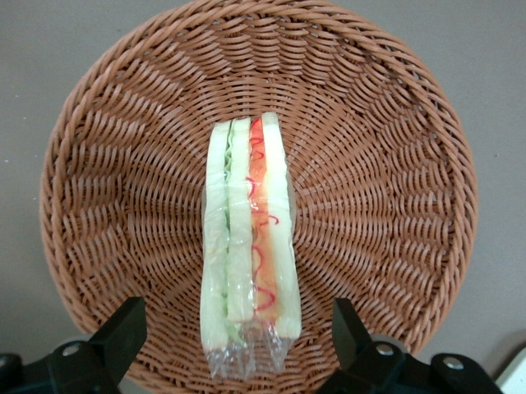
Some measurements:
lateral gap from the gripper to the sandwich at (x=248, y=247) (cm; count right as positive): 0.4
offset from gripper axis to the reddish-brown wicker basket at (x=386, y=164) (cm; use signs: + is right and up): (10.9, 6.6)
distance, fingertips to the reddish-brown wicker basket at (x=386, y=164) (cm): 16.3
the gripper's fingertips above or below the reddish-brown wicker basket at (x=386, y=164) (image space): below
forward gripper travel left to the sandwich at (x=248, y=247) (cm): 0.5
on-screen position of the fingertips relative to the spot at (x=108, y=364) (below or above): above
